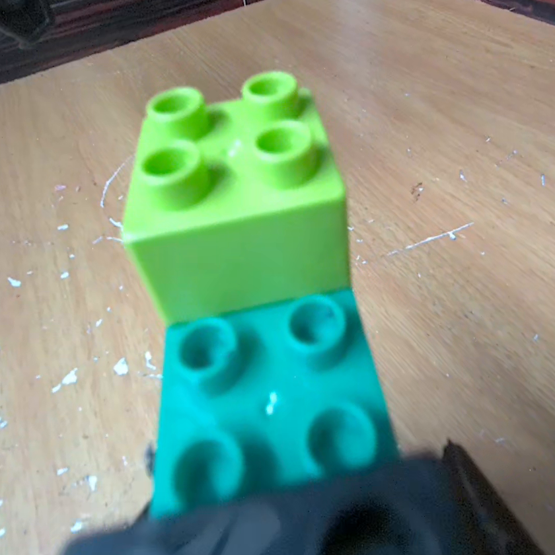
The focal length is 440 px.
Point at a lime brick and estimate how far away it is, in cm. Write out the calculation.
Location: (234, 215)
Edges: (124, 216), (338, 171)
Apparent size = sqrt((338 - 124)**2 + (216 - 171)**2) = 219 px
Real size ~ 3.2 cm
Depth = focal length * real size / apparent size = 440 * 3.2 / 219 = 6.4 cm
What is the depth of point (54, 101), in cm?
45.8
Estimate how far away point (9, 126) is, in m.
0.43
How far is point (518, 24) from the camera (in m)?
0.47
